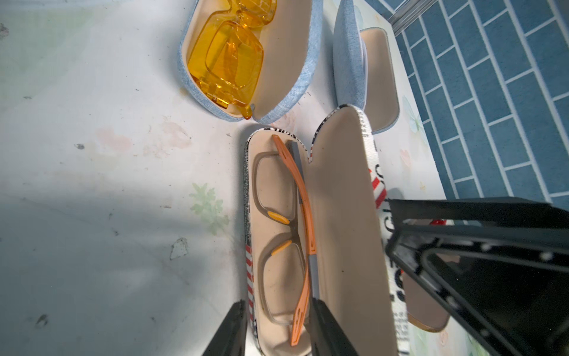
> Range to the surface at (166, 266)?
roughly 11.8cm
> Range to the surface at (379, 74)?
roughly 26.7cm
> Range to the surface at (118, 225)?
roughly 11.0cm
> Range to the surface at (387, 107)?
roughly 25.3cm
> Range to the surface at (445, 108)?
roughly 47.8cm
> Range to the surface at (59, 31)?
roughly 11.3cm
